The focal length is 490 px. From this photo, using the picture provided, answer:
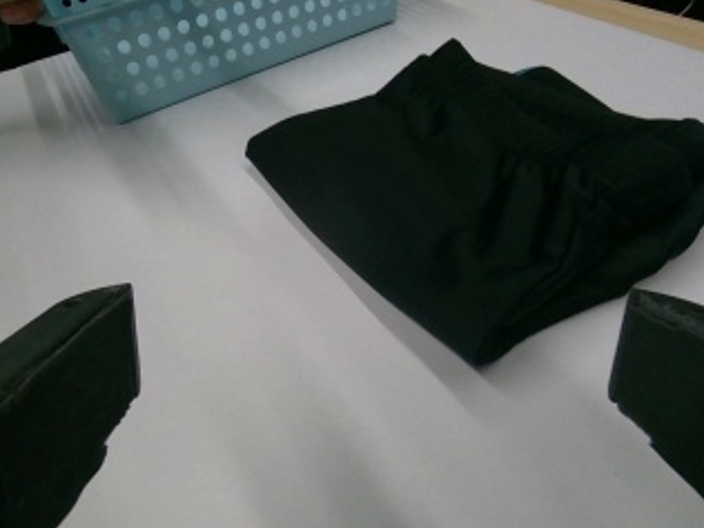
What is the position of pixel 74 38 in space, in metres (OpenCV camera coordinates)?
(-0.183, -0.149, 0.308)

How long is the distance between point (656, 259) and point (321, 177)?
0.541 feet

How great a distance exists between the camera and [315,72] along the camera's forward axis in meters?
0.392

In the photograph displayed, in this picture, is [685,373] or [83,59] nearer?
[685,373]

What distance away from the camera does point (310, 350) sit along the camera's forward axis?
0.212m

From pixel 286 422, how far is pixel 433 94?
0.215 m

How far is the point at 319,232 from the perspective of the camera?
25.2cm

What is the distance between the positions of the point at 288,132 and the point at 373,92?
99 mm

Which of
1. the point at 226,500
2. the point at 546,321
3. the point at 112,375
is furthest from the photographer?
the point at 546,321

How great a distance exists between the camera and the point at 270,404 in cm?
19.6

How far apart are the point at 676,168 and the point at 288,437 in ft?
0.641

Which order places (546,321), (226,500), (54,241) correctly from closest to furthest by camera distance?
1. (226,500)
2. (546,321)
3. (54,241)

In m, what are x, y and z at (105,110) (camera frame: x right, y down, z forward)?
(-0.186, -0.116, 0.353)

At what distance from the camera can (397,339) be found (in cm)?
21.3

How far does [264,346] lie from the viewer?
0.708ft

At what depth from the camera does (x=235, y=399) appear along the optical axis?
0.651 feet

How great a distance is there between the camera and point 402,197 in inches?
10.16

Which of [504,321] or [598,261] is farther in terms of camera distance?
[598,261]

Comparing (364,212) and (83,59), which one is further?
(83,59)

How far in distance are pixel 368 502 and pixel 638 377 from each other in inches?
4.42

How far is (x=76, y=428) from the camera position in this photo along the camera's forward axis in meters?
0.062

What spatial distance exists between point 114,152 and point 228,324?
0.193m

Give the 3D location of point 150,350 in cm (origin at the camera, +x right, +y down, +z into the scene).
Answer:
(-9.3, 4.0, 21.8)
